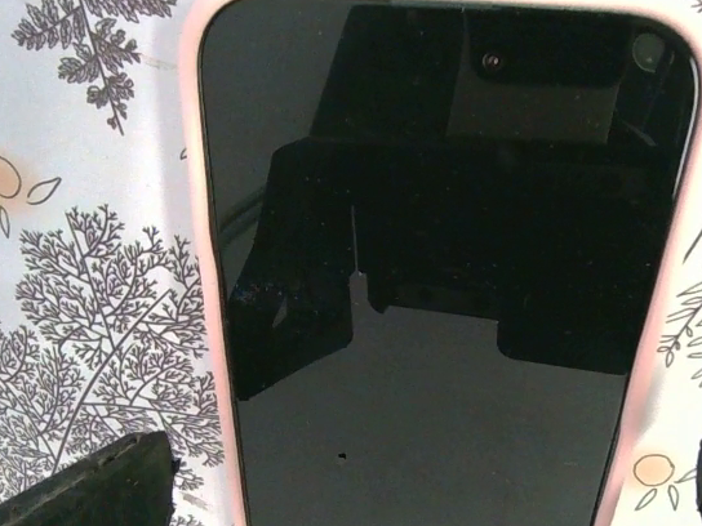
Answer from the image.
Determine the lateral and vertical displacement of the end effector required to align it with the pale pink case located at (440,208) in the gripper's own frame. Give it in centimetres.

0.1 cm right and 4.0 cm up should do it.

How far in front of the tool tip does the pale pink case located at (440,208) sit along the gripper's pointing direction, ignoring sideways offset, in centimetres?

The pale pink case located at (440,208): 1.5 cm.

